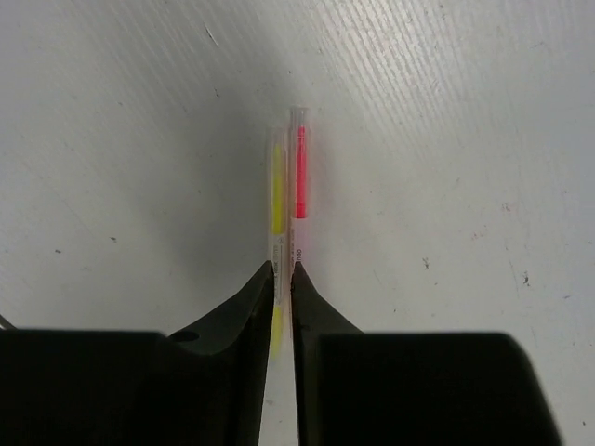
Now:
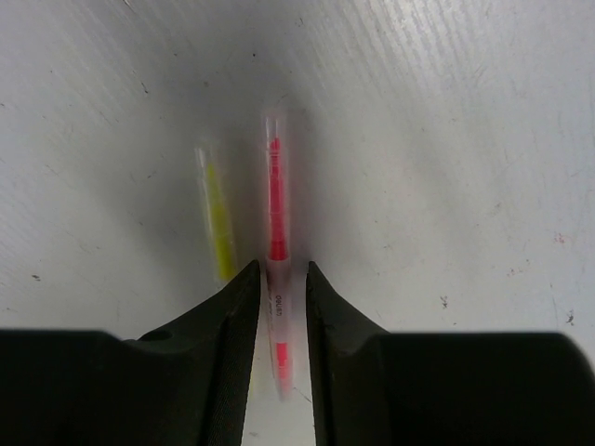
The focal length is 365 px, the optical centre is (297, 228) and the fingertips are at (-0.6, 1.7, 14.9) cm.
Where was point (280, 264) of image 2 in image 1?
[301, 222]
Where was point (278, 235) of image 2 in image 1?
[301, 198]
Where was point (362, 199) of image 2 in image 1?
[361, 174]
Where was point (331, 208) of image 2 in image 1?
[339, 181]
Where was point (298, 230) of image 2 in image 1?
[317, 200]
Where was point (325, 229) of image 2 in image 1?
[335, 199]
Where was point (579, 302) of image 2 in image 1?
[530, 264]
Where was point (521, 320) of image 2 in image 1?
[487, 280]
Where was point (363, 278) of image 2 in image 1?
[363, 241]
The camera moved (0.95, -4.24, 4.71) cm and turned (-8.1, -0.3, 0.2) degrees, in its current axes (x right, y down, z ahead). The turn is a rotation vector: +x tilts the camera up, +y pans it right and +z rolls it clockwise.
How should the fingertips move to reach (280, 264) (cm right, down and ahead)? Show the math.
Match in image 1: (301, 222)
Lens distortion: small
Without the rotation = (301, 222) rotated by (8.1, 0.3, -0.2) degrees = (303, 170)
Disparity in y = 170 - 264 = -94 px
Pixels from centre = 170 - 228 = -58 px
Depth = (focal length · move down - pixels from centre · move ahead) / disparity = (365 · (-4.24) - (-58) · 4.71) / (-94) = (-1547.6 - (-273.18)) / (-94) = -1274.42 / (-94) = 13.6 cm
Right of the camera = (x - centre x) · depth / focal length = (280 - 297) · 13.6 / 365 = -0.6 cm
Down from the camera = (y - centre y) · depth / focal length = (264 - 228) · 13.6 / 365 = 1.3 cm
Offset = (right, down, depth) - fingertips = (-0.6, 1.3, 13.6) - (-0.6, 1.7, 14.9) = (0.0, -0.4, -1.3) cm
Between the fingers? maybe
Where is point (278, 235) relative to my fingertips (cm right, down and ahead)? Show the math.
Match in image 1: (301, 198)
Lens distortion: small
Without the rotation = (301, 198) rotated by (8.1, 0.3, -0.2) degrees = (303, 145)
Disparity in y = 145 - 235 = -90 px
Pixels from centre = 145 - 228 = -83 px
Depth = (focal length · move down - pixels from centre · move ahead) / disparity = (365 · (-4.24) - (-83) · 4.71) / (-90) = (-1547.6 - (-390.93)) / (-90) = -1156.67 / (-90) = 12.9 cm
Right of the camera = (x - centre x) · depth / focal length = (278 - 297) · 12.9 / 365 = -0.7 cm
Down from the camera = (y - centre y) · depth / focal length = (235 - 228) · 12.9 / 365 = 0.2 cm
Offset = (right, down, depth) - fingertips = (-0.7, 0.2, 12.9) - (-0.6, 1.7, 14.9) = (-0.1, -1.5, -2.0) cm
Between the fingers? no
